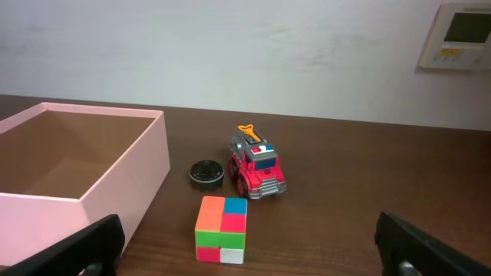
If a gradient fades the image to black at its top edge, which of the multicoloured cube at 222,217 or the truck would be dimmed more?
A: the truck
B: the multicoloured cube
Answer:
A
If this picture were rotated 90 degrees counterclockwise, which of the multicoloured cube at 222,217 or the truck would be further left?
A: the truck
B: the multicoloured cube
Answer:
A
